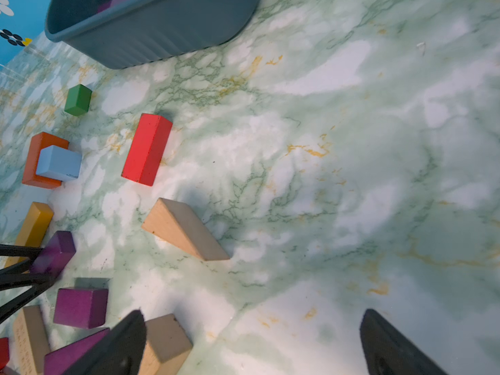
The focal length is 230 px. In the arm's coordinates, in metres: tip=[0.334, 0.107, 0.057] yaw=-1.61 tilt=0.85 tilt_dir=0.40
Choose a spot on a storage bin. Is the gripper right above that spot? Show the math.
Storage bin: at (159, 25)
Where the gripper would land: (283, 305)
Error right in the picture ~ -0.083 m
Error up in the picture ~ 0.196 m
Picture right, in the arm's axes = (cos(yaw), sin(yaw)) = (cos(-1.61), sin(-1.61)) = (-0.039, -0.999)
Picture up, in the arm's axes = (-sin(yaw), cos(yaw)) = (0.999, -0.039)
Move = error right * picture right + error up * picture up = -0.083 * (-0.039, -0.999) + 0.196 * (0.999, -0.039) = (0.199, 0.075) m
Target = tip + move = (0.334, 0.107) + (0.199, 0.075) = (0.533, 0.182) m
Length of the move = sqrt(0.199**2 + 0.075**2) = 0.213 m
Lined up (within 0.02 m)? 0.213 >= 0.02, so no
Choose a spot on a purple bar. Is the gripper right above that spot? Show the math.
Purple bar: at (57, 254)
Where the gripper would land: (283, 305)
Error right in the picture ~ -0.237 m
Error up in the picture ~ 0.029 m
Picture right, in the arm's axes = (cos(yaw), sin(yaw)) = (cos(-1.61), sin(-1.61)) = (-0.039, -0.999)
Picture up, in the arm's axes = (-sin(yaw), cos(yaw)) = (0.999, -0.039)
Move = error right * picture right + error up * picture up = -0.237 * (-0.039, -0.999) + 0.029 * (0.999, -0.039) = (0.038, 0.236) m
Target = tip + move = (0.334, 0.107) + (0.038, 0.236) = (0.372, 0.343) m
Length of the move = sqrt(0.038**2 + 0.236**2) = 0.239 m
Lined up (within 0.02 m)? 0.239 >= 0.02, so no
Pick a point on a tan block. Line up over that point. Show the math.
Tan block: at (32, 346)
Where the gripper would land: (283, 305)
Error right in the picture ~ -0.255 m
Error up in the picture ~ -0.053 m
Picture right, in the arm's axes = (cos(yaw), sin(yaw)) = (cos(-1.61), sin(-1.61)) = (-0.039, -0.999)
Picture up, in the arm's axes = (-sin(yaw), cos(yaw)) = (0.999, -0.039)
Move = error right * picture right + error up * picture up = -0.255 * (-0.039, -0.999) + (-0.053) * (0.999, -0.039) = (-0.043, 0.257) m
Target = tip + move = (0.334, 0.107) + (-0.043, 0.257) = (0.291, 0.364) m
Length of the move = sqrt((-0.043)**2 + 0.257**2) = 0.261 m
Lined up before moving (within 0.02 m)? 0.261 >= 0.02, so no
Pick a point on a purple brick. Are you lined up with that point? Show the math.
Purple brick: at (80, 311)
Where the gripper would land: (283, 305)
Error right in the picture ~ -0.179 m
Error up in the picture ~ -0.016 m
Picture right, in the arm's axes = (cos(yaw), sin(yaw)) = (cos(-1.61), sin(-1.61)) = (-0.039, -0.999)
Picture up, in the arm's axes = (-sin(yaw), cos(yaw)) = (0.999, -0.039)
Move = error right * picture right + error up * picture up = -0.179 * (-0.039, -0.999) + (-0.016) * (0.999, -0.039) = (-0.009, 0.179) m
Target = tip + move = (0.334, 0.107) + (-0.009, 0.179) = (0.325, 0.286) m
Length of the move = sqrt((-0.009)**2 + 0.179**2) = 0.179 m
Lined up (within 0.02 m)? 0.179 >= 0.02, so no
